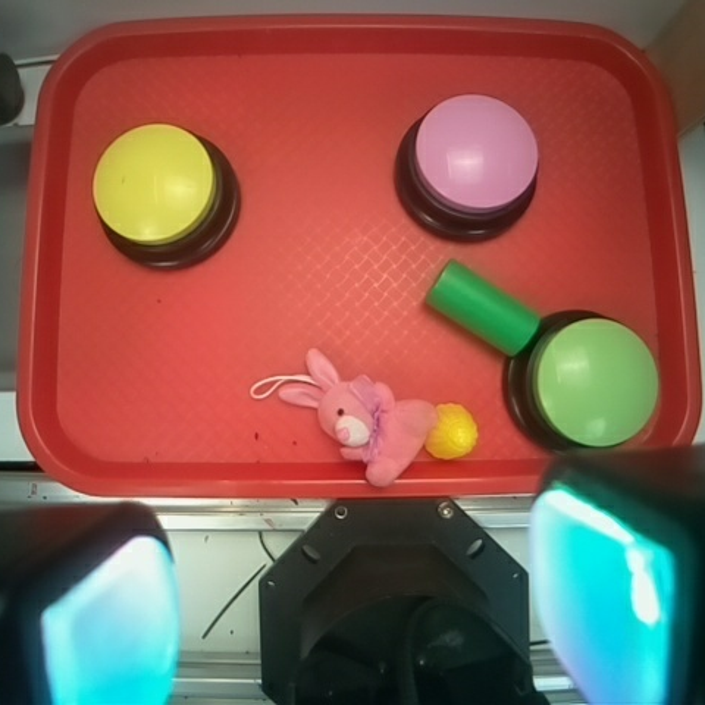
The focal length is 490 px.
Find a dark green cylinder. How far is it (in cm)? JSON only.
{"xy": [482, 307], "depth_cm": 26.6}
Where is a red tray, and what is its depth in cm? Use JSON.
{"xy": [263, 237], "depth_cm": 30.4}
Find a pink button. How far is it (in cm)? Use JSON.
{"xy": [475, 154], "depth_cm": 27.2}
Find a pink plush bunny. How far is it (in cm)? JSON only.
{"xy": [362, 416], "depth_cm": 26.8}
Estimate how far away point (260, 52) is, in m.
0.311
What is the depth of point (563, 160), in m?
0.306
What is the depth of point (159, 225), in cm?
27.2
